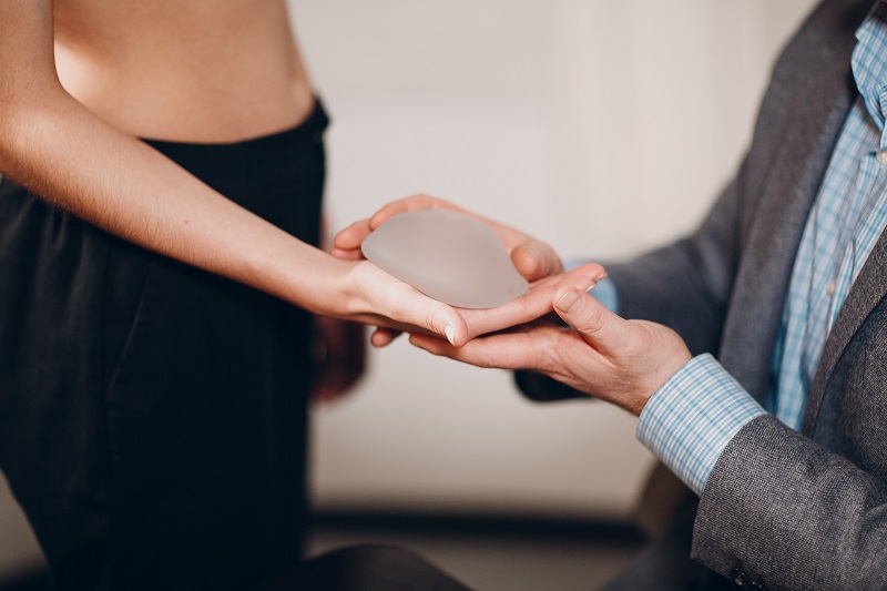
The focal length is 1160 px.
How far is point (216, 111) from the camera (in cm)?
81.5
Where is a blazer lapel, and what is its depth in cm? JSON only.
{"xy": [783, 222], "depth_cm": 85.4}
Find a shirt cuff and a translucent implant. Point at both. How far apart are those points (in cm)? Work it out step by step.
Shirt cuff: at (695, 419), depth: about 76.2 cm
Translucent implant: at (446, 258), depth: about 78.8 cm
Offset in the image plane: about 19.6 cm
Depth offset = 78.8 - 76.2 = 2.6 cm
Distance = sqrt(offset in the image plane^2 + depth offset^2) = sqrt(19.6^2 + 2.6^2) = 19.8 cm
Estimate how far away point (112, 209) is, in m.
0.742
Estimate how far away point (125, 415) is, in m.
0.780
